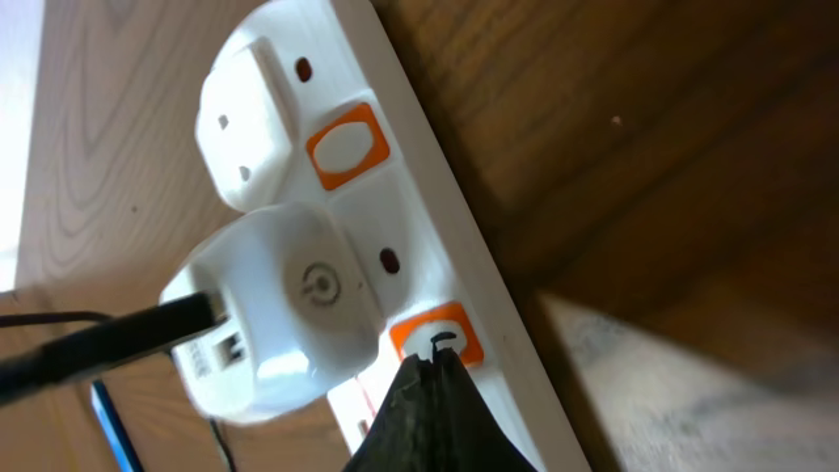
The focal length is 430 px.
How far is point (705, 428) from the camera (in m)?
0.09
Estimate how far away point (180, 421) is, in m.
0.34
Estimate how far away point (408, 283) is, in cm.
10.5
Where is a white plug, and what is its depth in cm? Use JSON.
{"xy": [292, 341], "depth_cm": 8.5}
